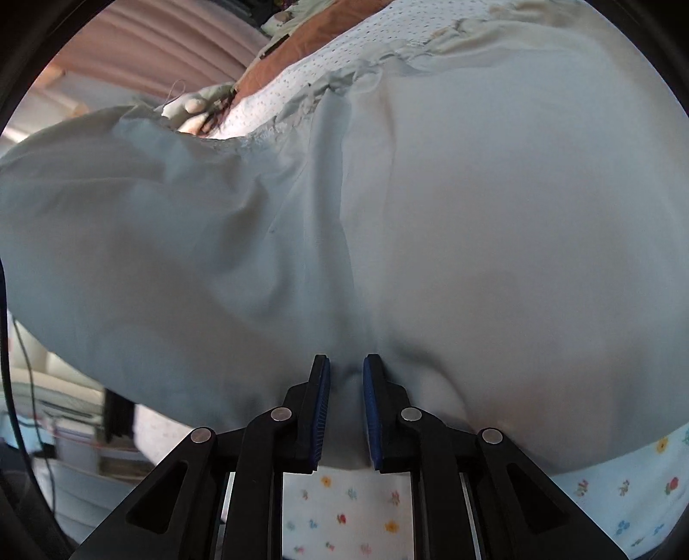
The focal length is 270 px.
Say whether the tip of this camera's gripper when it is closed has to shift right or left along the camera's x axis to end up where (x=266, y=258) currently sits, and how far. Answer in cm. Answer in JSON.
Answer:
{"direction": "left", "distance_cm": 5.0}

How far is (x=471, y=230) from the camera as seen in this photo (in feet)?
0.33

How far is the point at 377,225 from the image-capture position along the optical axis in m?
0.13

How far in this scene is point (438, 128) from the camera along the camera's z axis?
0.12 metres

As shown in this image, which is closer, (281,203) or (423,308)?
(423,308)

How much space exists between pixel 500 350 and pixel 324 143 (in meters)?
0.18

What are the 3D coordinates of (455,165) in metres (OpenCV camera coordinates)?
(0.052, -0.064, 0.110)

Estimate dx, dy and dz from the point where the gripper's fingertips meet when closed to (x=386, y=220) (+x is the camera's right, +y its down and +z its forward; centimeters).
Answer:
(1.8, -7.6, 0.1)

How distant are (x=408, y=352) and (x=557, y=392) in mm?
62

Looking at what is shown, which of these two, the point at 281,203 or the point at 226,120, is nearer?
the point at 281,203

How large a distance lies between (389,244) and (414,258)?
0.02m

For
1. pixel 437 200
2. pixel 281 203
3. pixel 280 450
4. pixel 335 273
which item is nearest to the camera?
pixel 280 450

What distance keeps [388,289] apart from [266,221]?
0.10m

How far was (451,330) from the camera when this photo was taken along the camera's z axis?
0.10 meters

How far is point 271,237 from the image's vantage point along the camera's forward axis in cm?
16.4

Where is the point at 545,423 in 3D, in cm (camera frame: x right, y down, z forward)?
(6.6, 4.2, 6.3)

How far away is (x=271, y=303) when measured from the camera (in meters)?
0.14

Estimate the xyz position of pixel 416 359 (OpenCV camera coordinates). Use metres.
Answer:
(0.028, 0.024, 0.103)

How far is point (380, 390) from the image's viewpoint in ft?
0.29

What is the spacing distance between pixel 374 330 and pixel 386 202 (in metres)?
0.07

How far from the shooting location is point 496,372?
8.1 centimetres

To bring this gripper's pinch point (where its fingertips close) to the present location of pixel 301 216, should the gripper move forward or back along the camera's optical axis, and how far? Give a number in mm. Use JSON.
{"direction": "forward", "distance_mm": 35}

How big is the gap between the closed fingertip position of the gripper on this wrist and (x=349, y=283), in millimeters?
45

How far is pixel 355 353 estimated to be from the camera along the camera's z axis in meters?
0.12

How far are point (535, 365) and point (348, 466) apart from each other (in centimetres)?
8.9

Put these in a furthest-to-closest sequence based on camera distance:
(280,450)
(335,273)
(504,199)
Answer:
(335,273), (504,199), (280,450)
